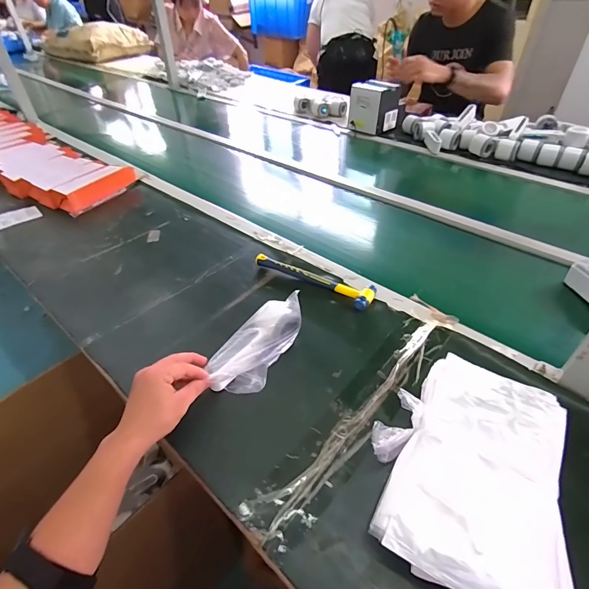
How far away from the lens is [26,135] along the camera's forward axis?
1.195 metres

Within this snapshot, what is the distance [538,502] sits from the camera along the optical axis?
35.2cm

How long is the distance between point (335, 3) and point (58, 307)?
6.850ft

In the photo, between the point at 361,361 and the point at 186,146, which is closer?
the point at 361,361

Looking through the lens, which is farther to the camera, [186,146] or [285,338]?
[186,146]

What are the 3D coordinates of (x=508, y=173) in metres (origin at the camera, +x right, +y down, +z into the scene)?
(0.635, -0.358, 1.073)

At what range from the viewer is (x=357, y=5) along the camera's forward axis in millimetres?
1879

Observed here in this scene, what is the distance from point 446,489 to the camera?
1.191 ft

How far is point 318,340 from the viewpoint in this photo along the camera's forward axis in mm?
585

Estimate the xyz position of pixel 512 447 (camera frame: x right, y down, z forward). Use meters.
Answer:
(0.237, 0.167, 0.392)

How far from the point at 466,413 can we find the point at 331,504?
183 millimetres

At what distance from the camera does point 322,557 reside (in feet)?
1.218

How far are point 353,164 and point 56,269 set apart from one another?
1.045 meters

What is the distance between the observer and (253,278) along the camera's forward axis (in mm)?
728

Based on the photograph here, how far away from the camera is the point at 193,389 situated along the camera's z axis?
0.468 metres

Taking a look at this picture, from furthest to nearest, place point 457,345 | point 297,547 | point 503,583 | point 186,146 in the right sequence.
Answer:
point 186,146 → point 457,345 → point 297,547 → point 503,583

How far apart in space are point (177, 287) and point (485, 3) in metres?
1.515

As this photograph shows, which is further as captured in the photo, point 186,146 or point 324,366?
point 186,146

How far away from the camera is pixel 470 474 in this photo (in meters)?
0.366

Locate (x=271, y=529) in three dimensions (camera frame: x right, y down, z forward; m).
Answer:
(-0.025, 0.253, 0.390)

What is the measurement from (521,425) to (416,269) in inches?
15.25

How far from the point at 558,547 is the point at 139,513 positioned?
1.755 feet

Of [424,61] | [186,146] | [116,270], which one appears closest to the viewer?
[116,270]
